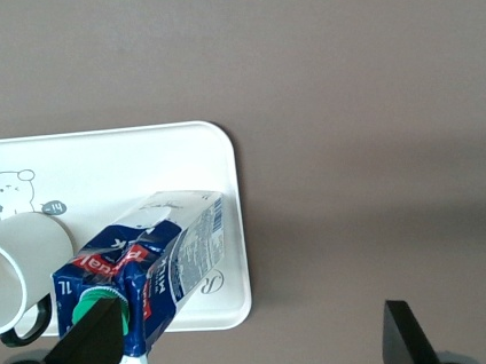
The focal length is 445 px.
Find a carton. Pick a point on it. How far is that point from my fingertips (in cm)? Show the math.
Where the fingertips would meet: pixel (257, 311), depth: about 16.4 cm
Carton: pixel (152, 270), depth: about 28.8 cm
Ahead = object depth - fingertip depth = 28.8 - 16.4 = 12.4 cm
Right of the fingertips: about -7.7 cm
Down from the fingertips: about 1.9 cm
Total distance = sqrt(ahead^2 + right^2 + down^2) = sqrt(12.4^2 + (-7.7)^2 + 1.9^2) = 14.7 cm
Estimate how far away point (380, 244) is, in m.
0.444
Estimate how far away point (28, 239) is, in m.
0.417
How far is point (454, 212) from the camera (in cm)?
43.2
